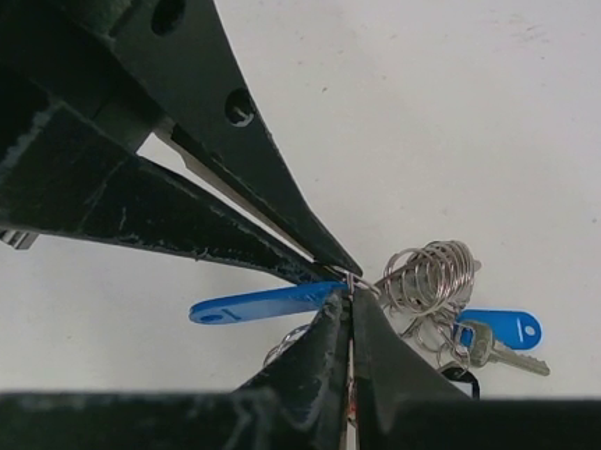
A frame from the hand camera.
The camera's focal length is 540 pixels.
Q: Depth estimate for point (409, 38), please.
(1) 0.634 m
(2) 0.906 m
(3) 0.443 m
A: (3)
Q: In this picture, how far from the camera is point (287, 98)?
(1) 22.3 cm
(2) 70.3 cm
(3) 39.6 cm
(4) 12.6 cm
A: (3)
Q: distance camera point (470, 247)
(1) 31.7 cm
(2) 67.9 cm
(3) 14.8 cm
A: (1)
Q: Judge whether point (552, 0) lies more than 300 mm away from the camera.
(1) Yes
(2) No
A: (1)
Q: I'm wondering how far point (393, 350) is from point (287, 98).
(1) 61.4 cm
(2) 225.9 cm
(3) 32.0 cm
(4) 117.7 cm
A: (3)
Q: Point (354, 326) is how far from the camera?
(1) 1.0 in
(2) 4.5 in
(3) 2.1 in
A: (2)
